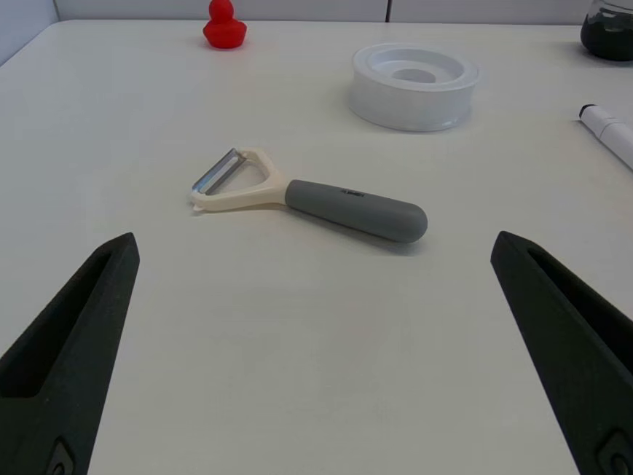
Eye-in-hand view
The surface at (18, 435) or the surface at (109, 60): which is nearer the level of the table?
The surface at (109, 60).

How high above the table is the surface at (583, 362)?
About 10.6 cm.

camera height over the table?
About 17.7 cm.

